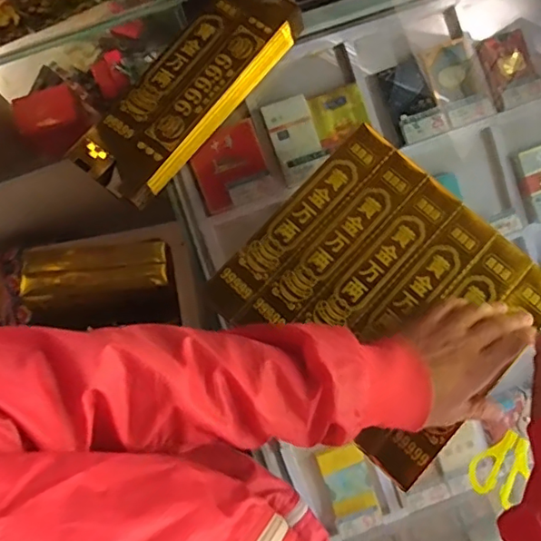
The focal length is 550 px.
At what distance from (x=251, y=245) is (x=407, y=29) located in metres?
0.338

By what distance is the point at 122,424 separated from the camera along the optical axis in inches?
13.18

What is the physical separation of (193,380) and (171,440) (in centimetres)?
4.4

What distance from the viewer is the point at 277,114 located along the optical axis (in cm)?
63.4

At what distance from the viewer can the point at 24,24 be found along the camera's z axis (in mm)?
629

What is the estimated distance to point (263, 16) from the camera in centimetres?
58.5

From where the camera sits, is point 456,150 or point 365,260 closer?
point 365,260

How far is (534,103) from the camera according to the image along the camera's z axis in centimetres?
65.1

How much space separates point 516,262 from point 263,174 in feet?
0.953

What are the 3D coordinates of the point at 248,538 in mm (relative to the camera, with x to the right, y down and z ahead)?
(-11, 142, 300)

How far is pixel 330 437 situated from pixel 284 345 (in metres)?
0.071

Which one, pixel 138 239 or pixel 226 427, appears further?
pixel 138 239

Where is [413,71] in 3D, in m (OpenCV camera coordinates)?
(0.172, -0.238, 0.639)

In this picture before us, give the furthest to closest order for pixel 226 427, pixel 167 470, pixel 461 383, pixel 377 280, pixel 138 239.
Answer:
1. pixel 138 239
2. pixel 377 280
3. pixel 461 383
4. pixel 226 427
5. pixel 167 470

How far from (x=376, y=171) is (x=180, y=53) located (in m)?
0.244

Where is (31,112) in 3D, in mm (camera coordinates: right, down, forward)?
(-355, -238, 835)

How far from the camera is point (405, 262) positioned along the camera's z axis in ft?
1.666

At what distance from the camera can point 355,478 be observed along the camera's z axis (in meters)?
0.694

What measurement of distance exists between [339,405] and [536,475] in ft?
0.445

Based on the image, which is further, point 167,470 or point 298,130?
point 298,130

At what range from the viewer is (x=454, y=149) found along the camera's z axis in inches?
25.36

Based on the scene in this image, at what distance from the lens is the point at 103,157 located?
1.819 feet

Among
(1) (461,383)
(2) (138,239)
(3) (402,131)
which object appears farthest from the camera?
(2) (138,239)
